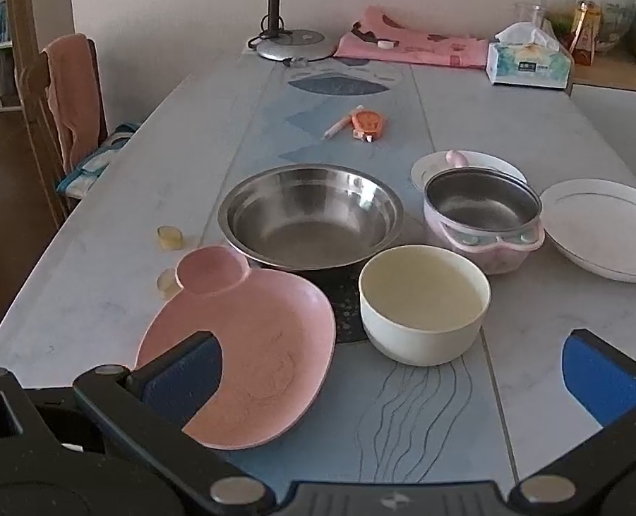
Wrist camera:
Q: Find the real distance, not the image one, between pixel (118,429) and pixel (503,225). In cm, please. Answer in JSON.
A: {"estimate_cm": 52.4}
Q: Find the real distance, not the image one, between pixel (216,208) and pixel (536,85). In cm, please. Answer in JSON.
A: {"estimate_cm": 70.4}
Q: Find the real distance, not the image one, between pixel (532,28) and pixel (219,322). In cm, please. Answer in JSON.
A: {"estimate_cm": 86.5}
